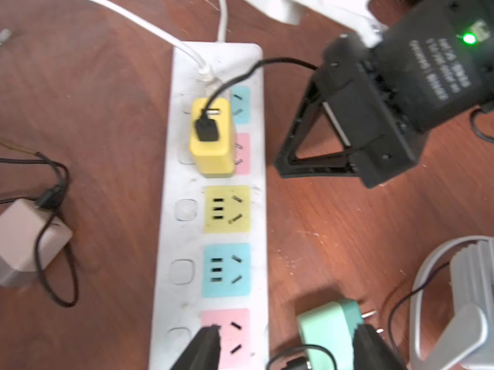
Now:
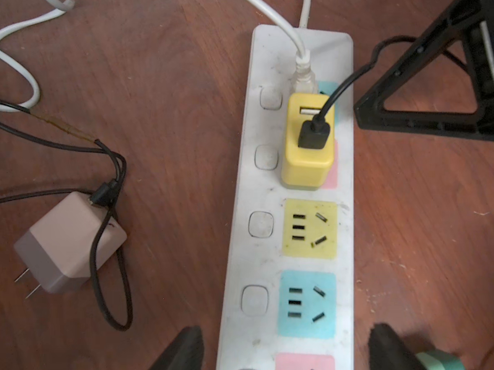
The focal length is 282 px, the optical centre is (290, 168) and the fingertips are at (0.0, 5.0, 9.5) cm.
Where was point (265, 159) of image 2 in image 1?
[187, 156]
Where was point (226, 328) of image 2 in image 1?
[158, 296]
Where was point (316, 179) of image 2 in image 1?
[223, 167]
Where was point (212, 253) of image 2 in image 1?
[151, 240]
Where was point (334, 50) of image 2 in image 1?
[246, 59]
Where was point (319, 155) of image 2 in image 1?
[216, 146]
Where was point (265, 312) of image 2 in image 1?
[191, 280]
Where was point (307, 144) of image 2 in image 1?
[205, 138]
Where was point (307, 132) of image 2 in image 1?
[200, 128]
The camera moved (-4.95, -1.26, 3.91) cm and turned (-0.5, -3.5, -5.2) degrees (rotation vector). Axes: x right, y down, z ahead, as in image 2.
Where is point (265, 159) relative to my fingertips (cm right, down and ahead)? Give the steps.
Match in image 1: (187, 156)
Lens distortion: small
Without the rotation = (187, 156) rotated by (0.5, 3.5, 5.2) degrees = (208, 145)
Parallax in x = 208 - 265 = -57 px
Pixels from centre = 208 - 290 = -82 px
Depth = (focal length · move right - pixels from centre · move ahead) / parallax = (282 · (-4.95) - (-82) · 3.91) / (-57) = (-1395.9 - (-320.62)) / (-57) = -1075.28 / (-57) = 18.9 cm
Right of the camera = (x - centre x) · depth / focal length = (265 - 290) · 18.9 / 282 = -1.7 cm
Down from the camera = (y - centre y) · depth / focal length = (159 - 168) · 18.9 / 282 = -0.6 cm
Offset = (right, down, depth) - fingertips = (-1.7, -0.6, 18.9) - (0.0, 5.0, 9.5) = (-1.7, -5.6, 9.4) cm
Between the fingers? no
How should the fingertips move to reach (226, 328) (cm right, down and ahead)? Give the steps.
Match in image 1: (158, 296)
Lens distortion: small
Without the rotation = (158, 296) rotated by (0.5, 3.5, 5.2) degrees = (168, 278)
Parallax in x = 168 - 226 = -58 px
Pixels from centre = 168 - 290 = -122 px
Depth = (focal length · move right - pixels from centre · move ahead) / parallax = (282 · (-4.95) - (-122) · 3.91) / (-58) = (-1395.9 - (-477.02)) / (-58) = -918.88 / (-58) = 15.8 cm
Right of the camera ≈ -3.6 cm
Down from the camera ≈ 8.4 cm
Offset = (right, down, depth) - fingertips = (-3.6, 8.4, 15.8) - (0.0, 5.0, 9.5) = (-3.6, 3.4, 6.3) cm
Between the fingers? no
